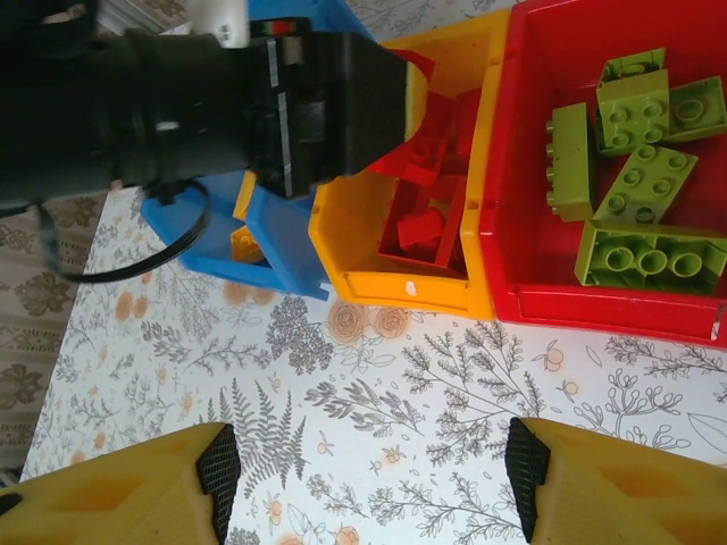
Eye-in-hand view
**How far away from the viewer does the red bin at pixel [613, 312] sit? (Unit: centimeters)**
22.4 centimeters

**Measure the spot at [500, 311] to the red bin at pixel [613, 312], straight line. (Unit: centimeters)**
5.9 centimeters

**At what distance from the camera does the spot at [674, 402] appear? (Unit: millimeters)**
233 millimeters

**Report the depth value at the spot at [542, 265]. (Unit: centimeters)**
28.5 centimeters

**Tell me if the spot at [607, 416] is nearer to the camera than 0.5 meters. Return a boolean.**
true

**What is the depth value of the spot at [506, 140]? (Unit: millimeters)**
239 millimeters

